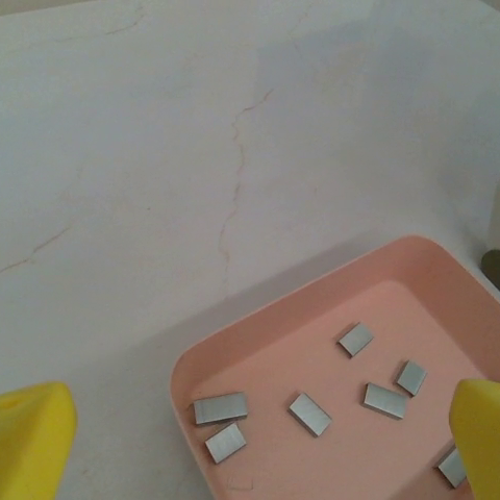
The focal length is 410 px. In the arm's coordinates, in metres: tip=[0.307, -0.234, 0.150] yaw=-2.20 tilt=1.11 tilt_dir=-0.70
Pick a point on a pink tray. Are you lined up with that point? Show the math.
Pink tray: at (429, 315)
Where the gripper would land if lowered straight down: (224, 484)
Error right in the image ≈ 0.129 m
Error up in the image ≈ 0.098 m
Image right, in the arm's axes = (cos(yaw), sin(yaw)) = (cos(-2.20), sin(-2.20)) = (-0.589, -0.808)
Image up, in the arm's axes = (-sin(yaw), cos(yaw)) = (0.808, -0.589)
Move = error right * image right + error up * image up = 0.129 * (-0.589, -0.808) + 0.098 * (0.808, -0.589) = (0.003, -0.162) m
Goal = tip + move = (0.307, -0.234) + (0.003, -0.162) = (0.310, -0.396) m
Length of the move = sqrt(0.003^2 + (-0.162)^2) = 0.162 m
Lined up (within 0.02 m)? 0.162 >= 0.02, so no
